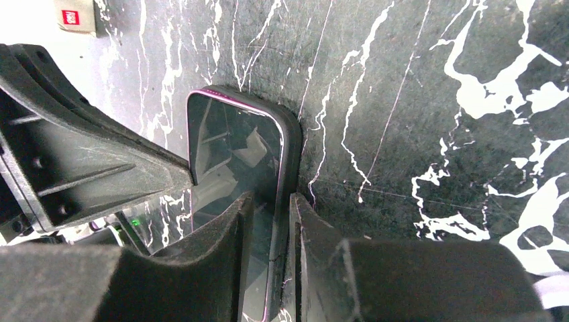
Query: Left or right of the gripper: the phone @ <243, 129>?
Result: left
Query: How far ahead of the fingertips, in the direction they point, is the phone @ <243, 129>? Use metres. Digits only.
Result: 0.028
